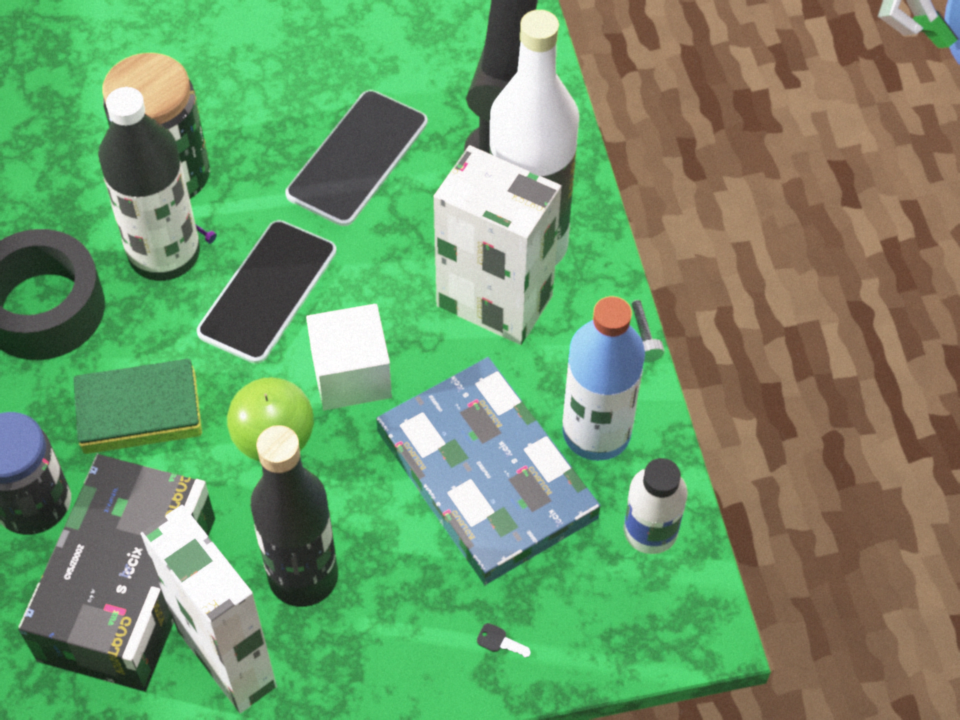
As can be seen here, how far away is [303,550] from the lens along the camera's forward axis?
135.4 cm

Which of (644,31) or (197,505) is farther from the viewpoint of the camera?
(644,31)

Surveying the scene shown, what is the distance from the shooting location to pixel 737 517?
248.1 cm

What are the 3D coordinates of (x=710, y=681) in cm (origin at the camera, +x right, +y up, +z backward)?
(18.9, -26.4, -141.3)

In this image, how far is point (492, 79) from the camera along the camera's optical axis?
1.54 metres

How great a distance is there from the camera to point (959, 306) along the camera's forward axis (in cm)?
267.3

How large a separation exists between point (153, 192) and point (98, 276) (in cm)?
12.5

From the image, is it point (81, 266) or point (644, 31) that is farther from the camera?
point (644, 31)

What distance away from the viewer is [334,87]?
173.9 centimetres

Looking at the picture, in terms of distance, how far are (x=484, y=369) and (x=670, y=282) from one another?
1201 mm

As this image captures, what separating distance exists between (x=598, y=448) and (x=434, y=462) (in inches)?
5.65

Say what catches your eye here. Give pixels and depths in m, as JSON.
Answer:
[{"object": "phone", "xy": [266, 291], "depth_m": 1.600}, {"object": "box", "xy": [487, 470], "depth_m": 1.483}]

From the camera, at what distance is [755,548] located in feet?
8.06

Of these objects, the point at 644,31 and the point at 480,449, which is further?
the point at 644,31

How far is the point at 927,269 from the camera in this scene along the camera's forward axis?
2709 mm

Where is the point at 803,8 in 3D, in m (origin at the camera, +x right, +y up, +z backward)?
(0.562, 0.611, -2.994)

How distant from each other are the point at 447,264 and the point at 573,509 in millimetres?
248

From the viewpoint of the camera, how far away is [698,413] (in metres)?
2.57
